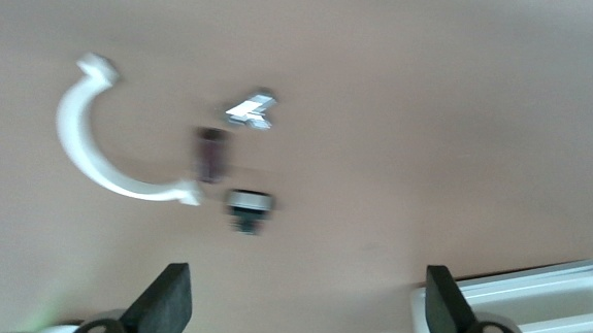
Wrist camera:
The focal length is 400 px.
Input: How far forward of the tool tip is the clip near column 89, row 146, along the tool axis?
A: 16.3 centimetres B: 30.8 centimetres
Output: B
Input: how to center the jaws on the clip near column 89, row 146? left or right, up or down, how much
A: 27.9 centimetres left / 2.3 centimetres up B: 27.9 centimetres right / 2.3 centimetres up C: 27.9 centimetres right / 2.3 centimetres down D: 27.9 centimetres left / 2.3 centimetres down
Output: A
